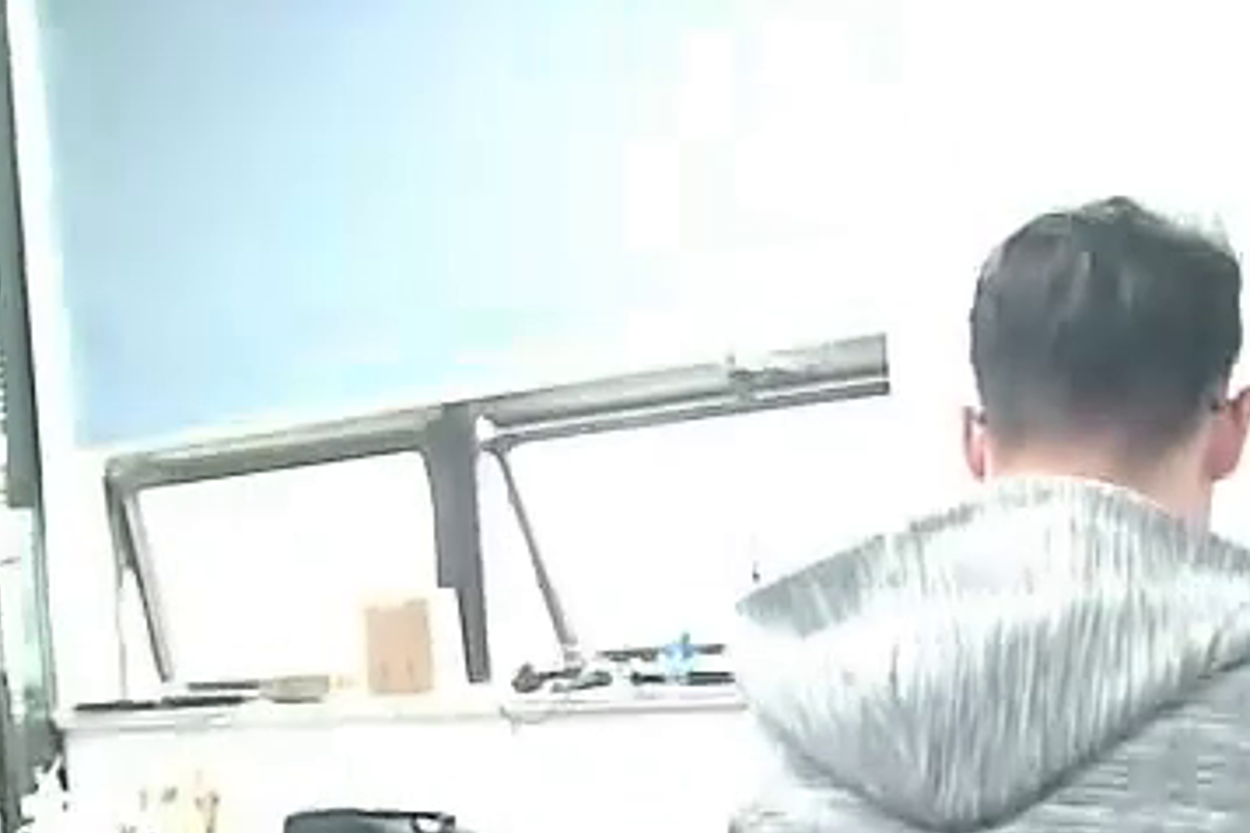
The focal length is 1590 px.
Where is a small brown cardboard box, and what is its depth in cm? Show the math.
Location: (404, 645)
Endpoints: (364, 649), (461, 637)
Size in the image = √((461 - 364)² + (649 - 637)²) = 98 px
True size ≈ 16.7 cm
Distance = focal length × true size / size in the image = 1590 × 16.7 / 98 = 270.9 cm
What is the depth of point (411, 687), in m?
2.59
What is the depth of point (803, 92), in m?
2.33
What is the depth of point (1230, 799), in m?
0.81
